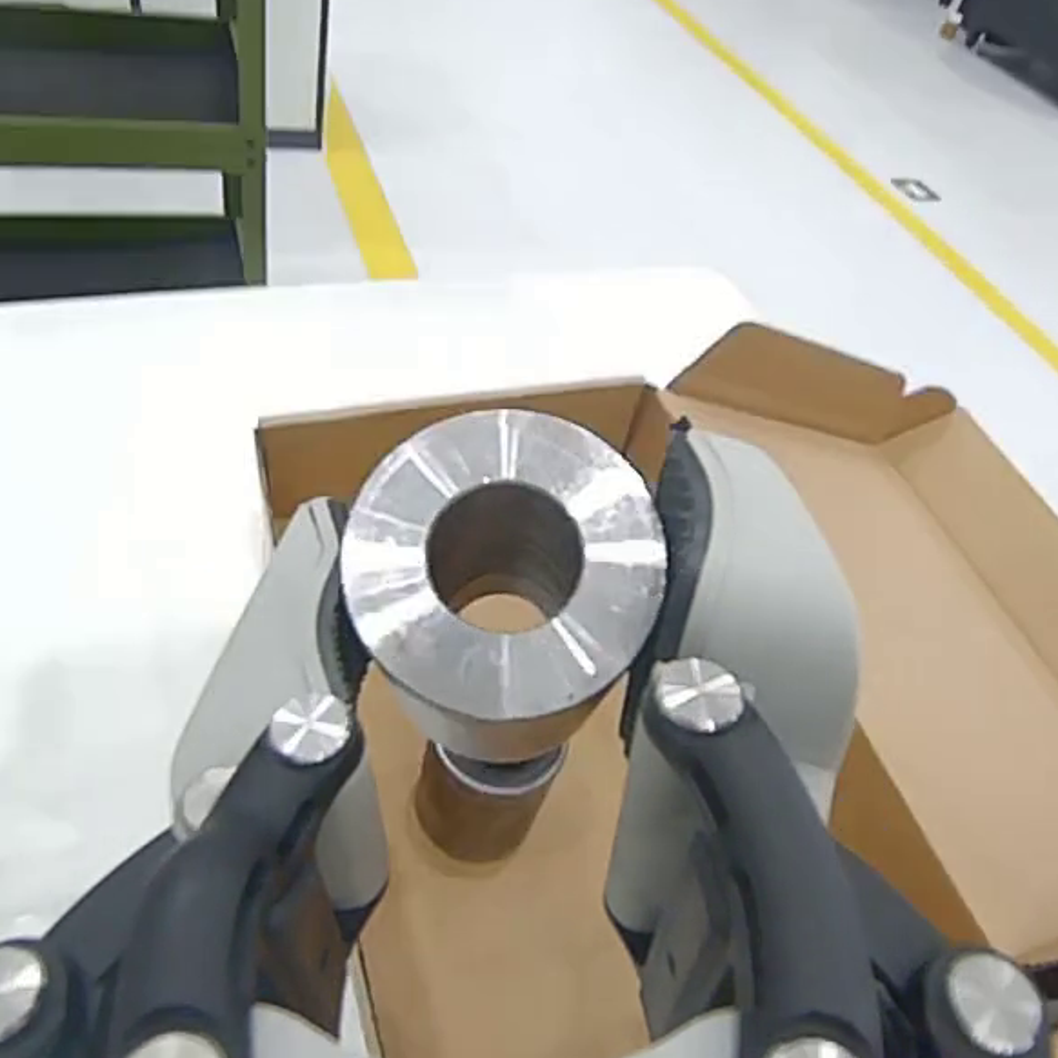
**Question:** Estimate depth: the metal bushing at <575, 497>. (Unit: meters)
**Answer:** The camera is 0.114 m from the metal bushing at <575, 497>.

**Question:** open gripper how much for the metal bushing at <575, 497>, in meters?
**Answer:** About 0.041 m, judging by the image.

